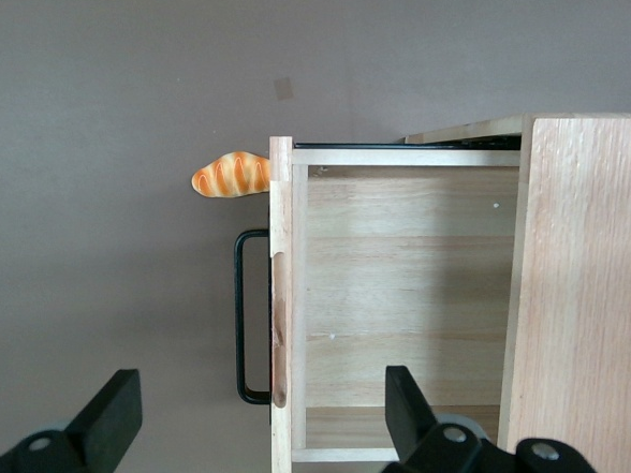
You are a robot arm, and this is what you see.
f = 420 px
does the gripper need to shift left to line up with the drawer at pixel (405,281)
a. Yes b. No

b.

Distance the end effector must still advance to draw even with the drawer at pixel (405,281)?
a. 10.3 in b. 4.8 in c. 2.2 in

a.

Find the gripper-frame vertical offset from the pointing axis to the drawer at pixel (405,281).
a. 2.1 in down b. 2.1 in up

a.

